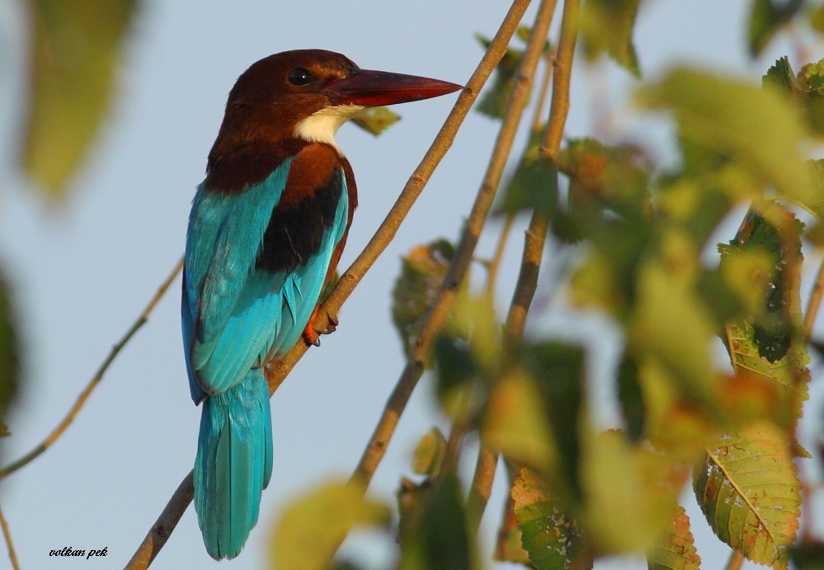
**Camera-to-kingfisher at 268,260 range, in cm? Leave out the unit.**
60.2

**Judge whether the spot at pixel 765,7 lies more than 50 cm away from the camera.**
no

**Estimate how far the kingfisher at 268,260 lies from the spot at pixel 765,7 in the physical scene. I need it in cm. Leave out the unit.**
30.2

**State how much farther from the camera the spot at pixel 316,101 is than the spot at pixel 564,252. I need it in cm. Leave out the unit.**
36.1

